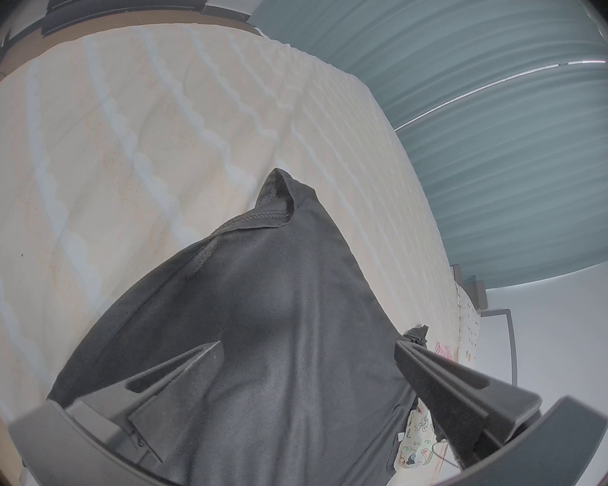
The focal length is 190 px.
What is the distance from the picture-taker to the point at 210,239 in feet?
0.421

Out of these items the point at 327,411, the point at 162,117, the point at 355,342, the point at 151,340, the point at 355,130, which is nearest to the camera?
the point at 151,340

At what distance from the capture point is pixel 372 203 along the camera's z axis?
1.216ft

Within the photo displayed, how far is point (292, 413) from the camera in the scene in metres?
0.138

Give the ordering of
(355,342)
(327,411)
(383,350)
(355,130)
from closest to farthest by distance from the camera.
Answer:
(327,411) → (355,342) → (383,350) → (355,130)

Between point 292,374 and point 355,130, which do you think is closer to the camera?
point 292,374

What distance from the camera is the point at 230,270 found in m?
0.134

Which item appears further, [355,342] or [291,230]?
[355,342]

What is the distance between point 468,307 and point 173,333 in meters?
1.651

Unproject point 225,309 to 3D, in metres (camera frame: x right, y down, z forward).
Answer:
(-0.058, 0.048, 0.126)

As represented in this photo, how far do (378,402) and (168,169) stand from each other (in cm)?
41.1

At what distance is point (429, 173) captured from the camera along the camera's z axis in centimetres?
120.0

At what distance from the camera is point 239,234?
14.5 centimetres

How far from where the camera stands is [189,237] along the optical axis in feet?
0.426

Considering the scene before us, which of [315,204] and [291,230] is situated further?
[315,204]

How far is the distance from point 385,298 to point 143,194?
14.20 inches

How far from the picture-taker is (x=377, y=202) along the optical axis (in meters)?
0.391

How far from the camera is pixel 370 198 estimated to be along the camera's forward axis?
0.368 m

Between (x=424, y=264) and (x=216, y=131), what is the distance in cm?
67.0

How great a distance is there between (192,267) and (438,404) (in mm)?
154

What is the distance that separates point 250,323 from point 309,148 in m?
0.250

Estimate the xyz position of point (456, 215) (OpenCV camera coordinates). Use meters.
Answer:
(1.223, -0.239, 1.239)

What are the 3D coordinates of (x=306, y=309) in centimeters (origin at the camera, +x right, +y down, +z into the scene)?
(0.2, 6.6, 17.9)
